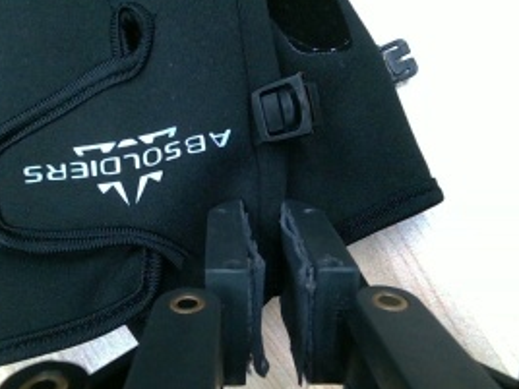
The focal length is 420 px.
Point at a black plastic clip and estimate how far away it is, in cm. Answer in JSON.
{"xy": [285, 101], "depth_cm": 9.0}
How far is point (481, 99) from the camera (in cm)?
11.7
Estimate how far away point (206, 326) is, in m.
0.063
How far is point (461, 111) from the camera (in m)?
0.117
